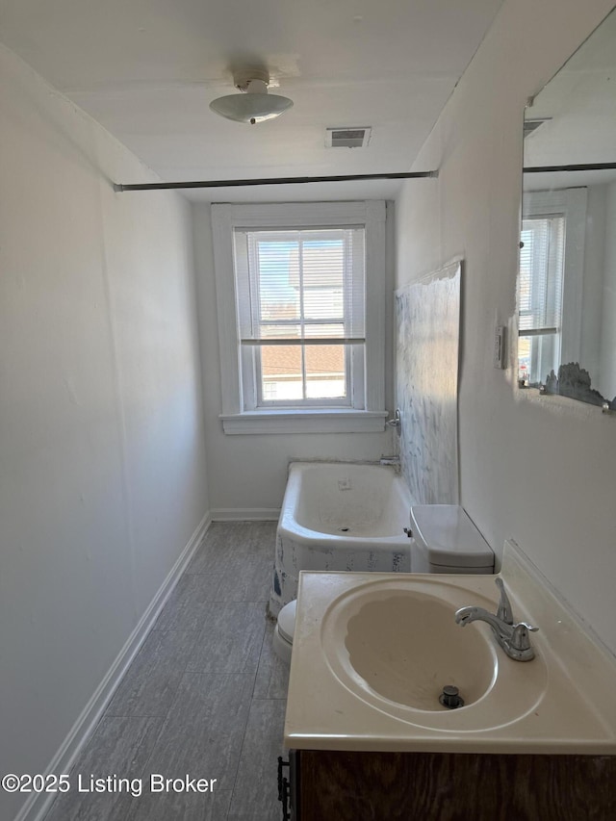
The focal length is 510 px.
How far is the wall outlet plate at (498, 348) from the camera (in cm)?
142.6
